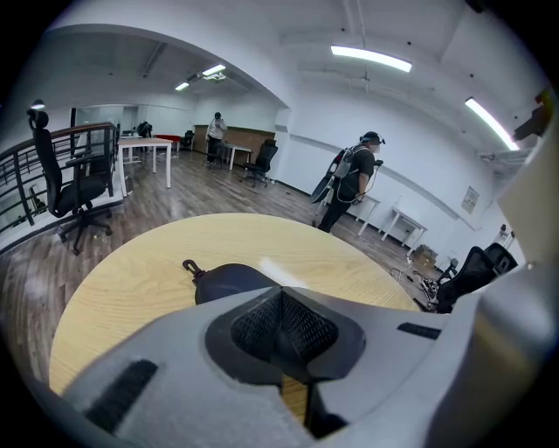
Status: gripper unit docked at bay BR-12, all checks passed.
I want to know how far the small loop clip located at (x=189, y=266) is from the camera. Use a full sentence.
In this image, the depth of the small loop clip located at (x=189, y=266) is roughly 0.15 m.
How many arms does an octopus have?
An octopus has eight arms.
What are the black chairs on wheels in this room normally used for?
Sitting at a desk
What distance is point (x=242, y=143) from the camera at? Use a full sentence.
Point (x=242, y=143) has a depth from the camera of 4.05 m.
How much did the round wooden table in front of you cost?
I can't tell the table's price from a photo.
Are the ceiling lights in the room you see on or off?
On
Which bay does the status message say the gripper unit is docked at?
The status message says it is docked at bay BR-12.
Who's farther from the camera here, point (x=172, y=245) or point (x=269, y=153)? Use a full sentence.
Out of point (x=172, y=245) and point (x=269, y=153), the one further from the camera is point (x=269, y=153).
